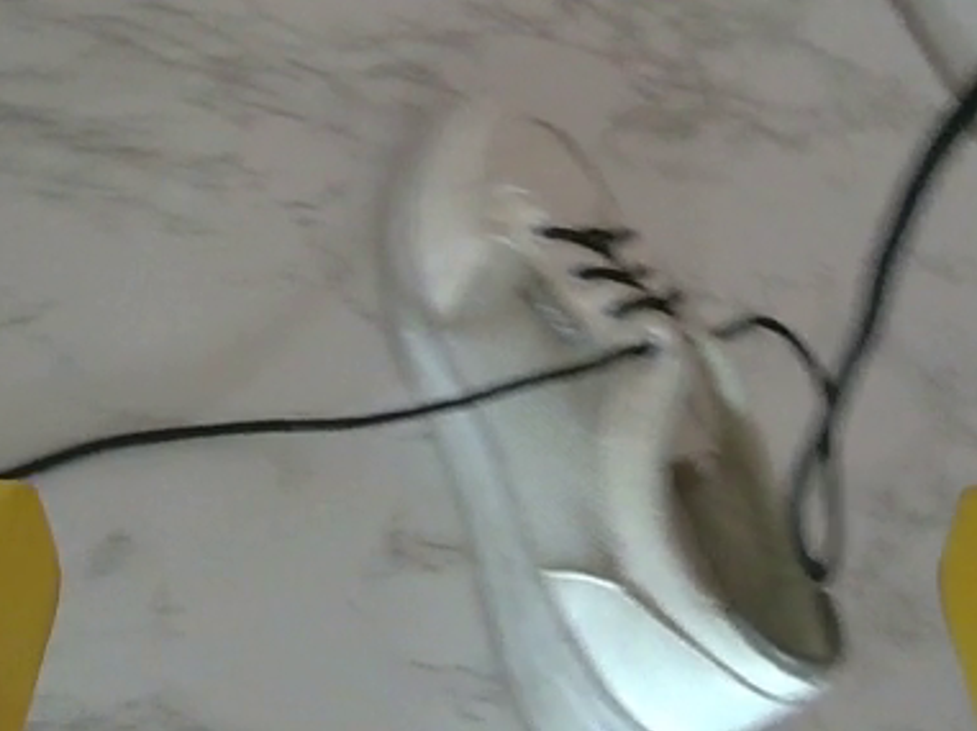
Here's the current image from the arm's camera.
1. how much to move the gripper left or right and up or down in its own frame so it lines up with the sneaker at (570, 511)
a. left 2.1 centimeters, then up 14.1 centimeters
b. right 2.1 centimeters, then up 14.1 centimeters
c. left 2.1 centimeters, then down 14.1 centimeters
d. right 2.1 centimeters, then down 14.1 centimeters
d.
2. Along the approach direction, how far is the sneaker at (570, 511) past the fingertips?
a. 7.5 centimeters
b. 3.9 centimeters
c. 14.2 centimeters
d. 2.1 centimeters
c.
